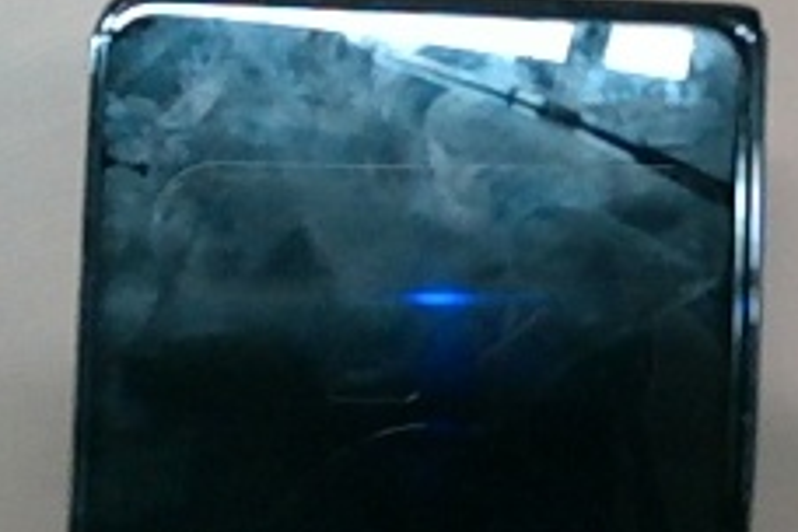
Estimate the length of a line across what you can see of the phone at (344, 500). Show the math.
Physical span ≈ 7.2 cm
Opposite edges: (75, 490), (747, 517)
Span in the image = √((747 − 75)² + (517 − 490)²) = 673 px
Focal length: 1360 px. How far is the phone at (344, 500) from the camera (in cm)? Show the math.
Distance = focal length × physical span / span in the image = 1360 × 7.2 / 673 = 14.5 cm
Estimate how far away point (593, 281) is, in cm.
14.7
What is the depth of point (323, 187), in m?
0.146
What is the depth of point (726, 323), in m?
0.148
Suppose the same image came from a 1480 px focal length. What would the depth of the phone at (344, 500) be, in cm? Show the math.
Distance = focal length × physical span / span in the image = 1480 × 7.2 / 673 = 15.8 cm
